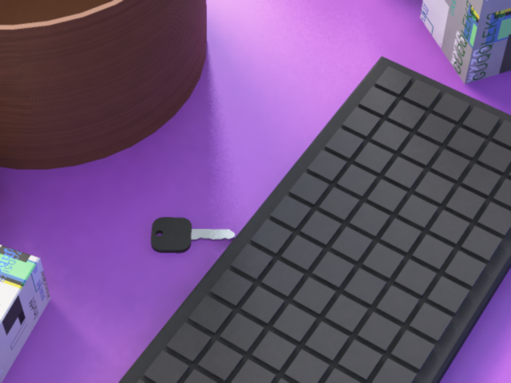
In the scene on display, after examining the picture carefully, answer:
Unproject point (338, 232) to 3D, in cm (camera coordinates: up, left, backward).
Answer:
(-2.2, -4.4, -61.0)

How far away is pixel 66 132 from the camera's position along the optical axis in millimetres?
629

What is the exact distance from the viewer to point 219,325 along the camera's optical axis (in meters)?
0.572

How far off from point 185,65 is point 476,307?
0.216 metres

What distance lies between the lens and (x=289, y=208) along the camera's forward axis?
0.616 metres

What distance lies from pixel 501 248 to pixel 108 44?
0.232 metres

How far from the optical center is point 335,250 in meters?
0.601

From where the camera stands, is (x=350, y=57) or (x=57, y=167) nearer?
(x=57, y=167)

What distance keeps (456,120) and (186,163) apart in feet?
0.512

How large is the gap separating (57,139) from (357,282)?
184 millimetres

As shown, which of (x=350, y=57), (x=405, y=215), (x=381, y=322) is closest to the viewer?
(x=381, y=322)

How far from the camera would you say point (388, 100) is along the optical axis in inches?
26.09

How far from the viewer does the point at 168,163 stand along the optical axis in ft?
2.150

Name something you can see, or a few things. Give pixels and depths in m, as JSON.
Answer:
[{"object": "key", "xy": [182, 234], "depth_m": 0.622}]

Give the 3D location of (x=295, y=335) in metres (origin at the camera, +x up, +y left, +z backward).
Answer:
(-0.072, -0.020, -0.569)

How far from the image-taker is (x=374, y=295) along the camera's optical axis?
0.583 m

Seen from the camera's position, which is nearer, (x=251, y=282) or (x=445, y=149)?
(x=251, y=282)

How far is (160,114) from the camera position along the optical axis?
663 mm
